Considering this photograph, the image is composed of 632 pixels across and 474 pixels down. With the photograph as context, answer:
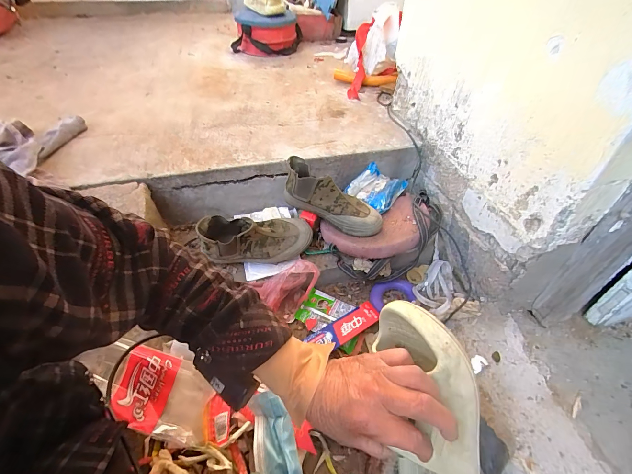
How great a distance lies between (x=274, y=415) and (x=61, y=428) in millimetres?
271

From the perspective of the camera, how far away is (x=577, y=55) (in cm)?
41.7

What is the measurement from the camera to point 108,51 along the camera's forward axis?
130.1 centimetres

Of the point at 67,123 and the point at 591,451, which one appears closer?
the point at 591,451

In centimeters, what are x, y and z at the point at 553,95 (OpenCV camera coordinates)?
(34.3, -20.5, 45.9)

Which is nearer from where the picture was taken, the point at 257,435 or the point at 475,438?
the point at 475,438

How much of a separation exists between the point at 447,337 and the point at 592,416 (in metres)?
0.444

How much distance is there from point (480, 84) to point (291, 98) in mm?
597

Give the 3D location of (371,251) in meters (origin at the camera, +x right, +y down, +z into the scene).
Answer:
(0.117, 0.030, 0.664)

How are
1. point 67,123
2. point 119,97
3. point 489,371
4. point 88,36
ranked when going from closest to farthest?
point 489,371 → point 67,123 → point 119,97 → point 88,36

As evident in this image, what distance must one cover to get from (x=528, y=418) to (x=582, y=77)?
517 millimetres

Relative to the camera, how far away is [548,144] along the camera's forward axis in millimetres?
477

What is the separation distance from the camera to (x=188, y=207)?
0.764 m

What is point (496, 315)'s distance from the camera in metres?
0.639

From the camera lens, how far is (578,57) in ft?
1.371

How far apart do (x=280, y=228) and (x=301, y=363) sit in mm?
428

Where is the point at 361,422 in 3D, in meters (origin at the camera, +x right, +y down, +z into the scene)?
(0.036, 0.146, 0.251)

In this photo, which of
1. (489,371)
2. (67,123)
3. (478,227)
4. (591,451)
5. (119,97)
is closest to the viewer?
(591,451)

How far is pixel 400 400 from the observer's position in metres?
0.249

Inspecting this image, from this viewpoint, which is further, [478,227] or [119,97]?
[119,97]

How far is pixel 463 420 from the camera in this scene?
27.6 centimetres

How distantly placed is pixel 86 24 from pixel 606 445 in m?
2.194

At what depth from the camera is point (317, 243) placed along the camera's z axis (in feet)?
2.498
